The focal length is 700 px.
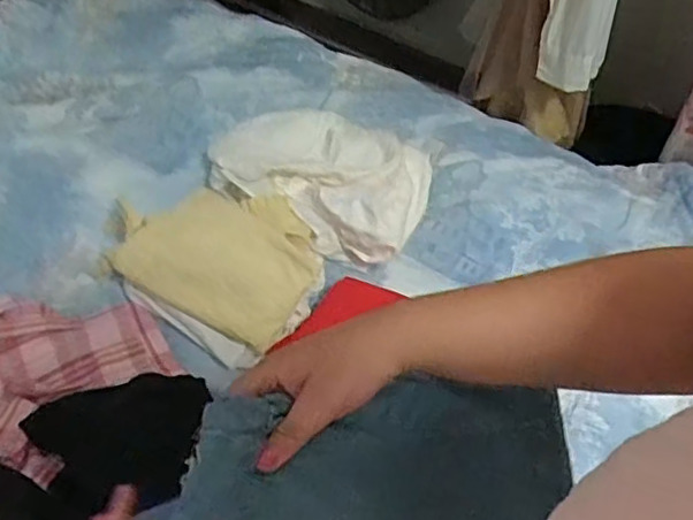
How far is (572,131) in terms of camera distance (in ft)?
3.91

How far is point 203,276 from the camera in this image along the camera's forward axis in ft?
2.94

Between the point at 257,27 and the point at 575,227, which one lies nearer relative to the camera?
the point at 575,227

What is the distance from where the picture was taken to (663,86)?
4.510ft

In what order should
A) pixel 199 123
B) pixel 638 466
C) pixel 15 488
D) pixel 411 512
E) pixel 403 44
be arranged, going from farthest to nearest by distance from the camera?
pixel 403 44, pixel 199 123, pixel 15 488, pixel 411 512, pixel 638 466

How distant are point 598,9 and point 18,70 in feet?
2.95

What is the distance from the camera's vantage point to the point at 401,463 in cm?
43.4

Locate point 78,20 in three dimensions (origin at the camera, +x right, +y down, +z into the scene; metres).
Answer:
(-0.459, -0.411, 1.197)

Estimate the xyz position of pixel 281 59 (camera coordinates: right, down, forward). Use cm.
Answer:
(-10.9, -33.7, 117.2)

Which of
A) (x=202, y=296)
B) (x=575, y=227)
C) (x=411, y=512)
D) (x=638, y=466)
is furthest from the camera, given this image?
(x=575, y=227)

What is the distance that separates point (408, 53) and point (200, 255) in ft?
3.12

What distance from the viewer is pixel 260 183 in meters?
1.00

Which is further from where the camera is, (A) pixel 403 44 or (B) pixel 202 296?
(A) pixel 403 44

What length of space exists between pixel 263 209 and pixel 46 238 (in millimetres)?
343

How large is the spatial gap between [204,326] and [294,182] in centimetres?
23.8

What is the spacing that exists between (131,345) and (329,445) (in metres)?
0.60

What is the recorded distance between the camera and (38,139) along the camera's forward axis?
1105 millimetres

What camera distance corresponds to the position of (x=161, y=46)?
1184 mm

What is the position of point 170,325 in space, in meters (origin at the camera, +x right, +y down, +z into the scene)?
(-0.237, 0.088, 0.944)

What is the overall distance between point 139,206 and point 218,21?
0.38 m

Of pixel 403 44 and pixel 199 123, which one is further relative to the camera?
pixel 403 44

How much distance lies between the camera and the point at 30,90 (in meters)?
1.11

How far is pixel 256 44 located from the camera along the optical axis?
1186 mm
